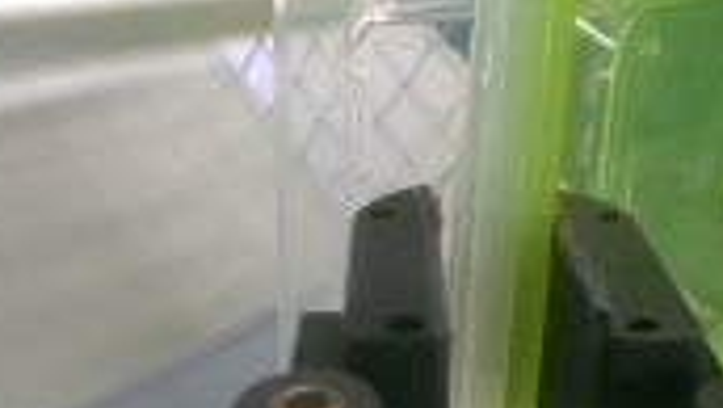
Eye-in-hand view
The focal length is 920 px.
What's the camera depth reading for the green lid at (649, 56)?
It's 18.4 centimetres away.
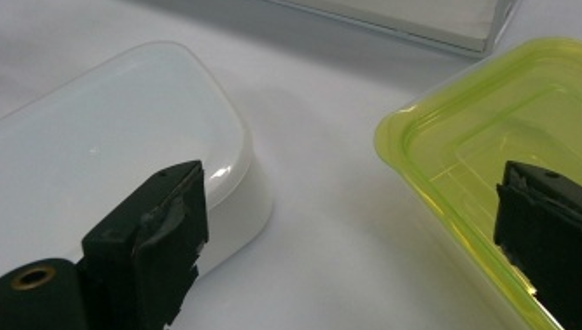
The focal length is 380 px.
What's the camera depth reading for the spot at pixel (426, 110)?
It's 21.7 centimetres away.
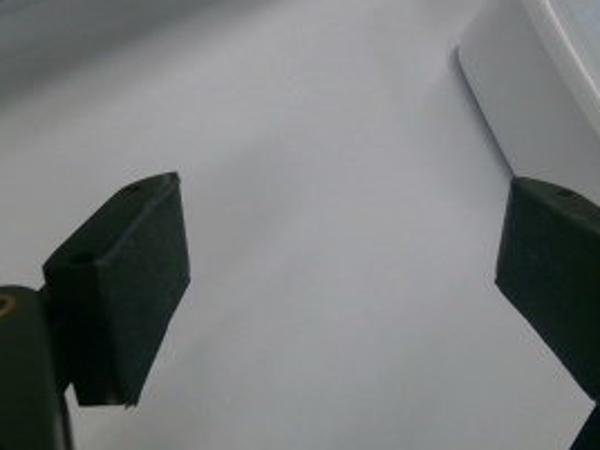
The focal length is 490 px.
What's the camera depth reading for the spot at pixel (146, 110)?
It's 20.4 centimetres away.
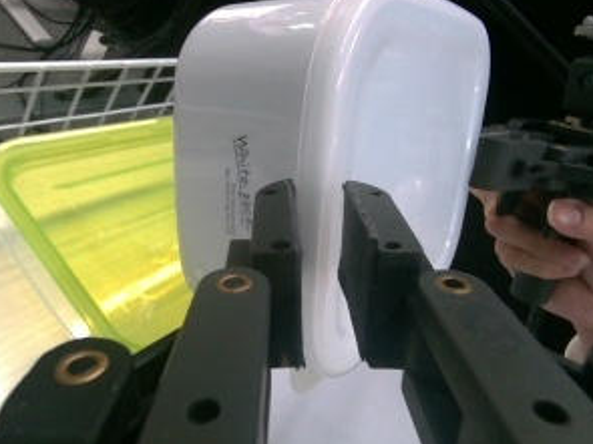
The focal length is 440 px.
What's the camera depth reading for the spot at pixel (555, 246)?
It's 25.3 centimetres away.
